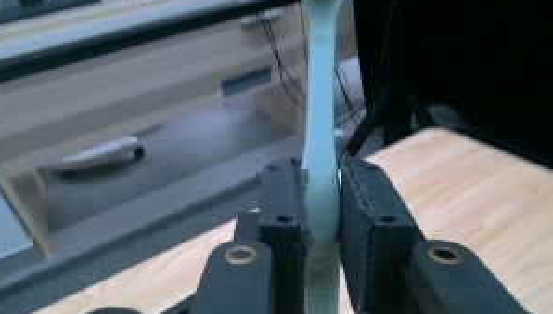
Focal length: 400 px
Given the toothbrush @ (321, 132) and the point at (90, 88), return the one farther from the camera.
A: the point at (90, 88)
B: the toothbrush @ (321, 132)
A: the point at (90, 88)
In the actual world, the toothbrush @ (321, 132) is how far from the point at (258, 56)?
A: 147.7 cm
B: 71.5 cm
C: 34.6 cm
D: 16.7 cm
A: 147.7 cm
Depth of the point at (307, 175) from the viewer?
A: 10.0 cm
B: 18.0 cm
A: 10.0 cm
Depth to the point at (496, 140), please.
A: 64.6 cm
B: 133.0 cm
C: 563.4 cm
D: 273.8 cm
B: 133.0 cm
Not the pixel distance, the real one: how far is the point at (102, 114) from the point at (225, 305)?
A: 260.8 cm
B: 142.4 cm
B: 142.4 cm
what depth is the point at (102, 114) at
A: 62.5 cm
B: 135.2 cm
B: 135.2 cm
